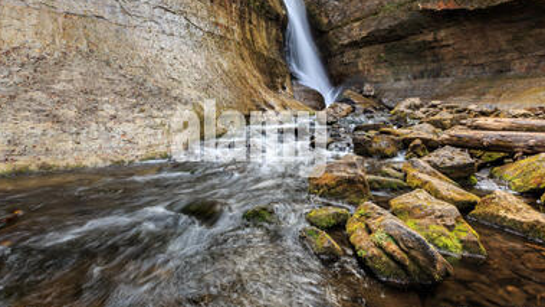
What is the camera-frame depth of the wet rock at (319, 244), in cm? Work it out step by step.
Edge pixels: (304, 227), (337, 260)
True size across the view ~ 40.1 cm
Size in pixels = sqrt((337 - 304)**2 + (260 - 227)**2) = 47 px
Focal length ~ 240 px
Distance = focal length * true size / size in pixels = 240 * 40.1 / 47 = 204.8 cm
